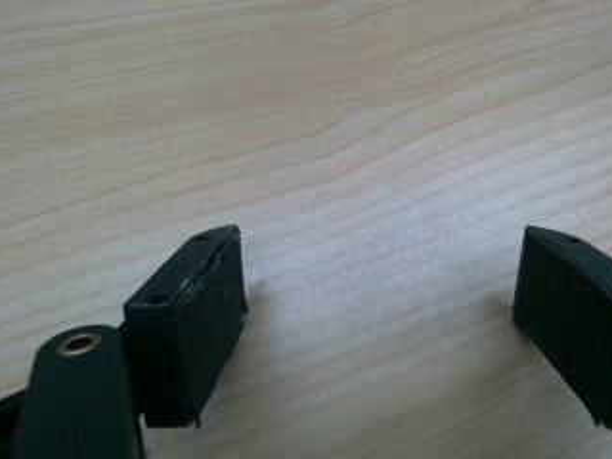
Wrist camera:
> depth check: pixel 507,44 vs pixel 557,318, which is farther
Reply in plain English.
Comparing pixel 557,318 and pixel 507,44, the more distant object is pixel 507,44.
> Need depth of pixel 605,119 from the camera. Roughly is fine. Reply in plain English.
The range from the camera to pixel 605,119 is 13cm.
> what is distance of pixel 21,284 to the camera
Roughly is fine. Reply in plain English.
In this image, the depth of pixel 21,284 is roughly 12cm.
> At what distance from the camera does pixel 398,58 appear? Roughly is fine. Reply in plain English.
Measured from the camera, pixel 398,58 is 15cm away.
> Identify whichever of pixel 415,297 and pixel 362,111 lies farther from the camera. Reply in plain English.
Seen from the camera, of pixel 415,297 and pixel 362,111 the further one is pixel 362,111.
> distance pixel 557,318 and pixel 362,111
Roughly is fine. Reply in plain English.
A straight line from pixel 557,318 to pixel 362,111 would be 9cm long.
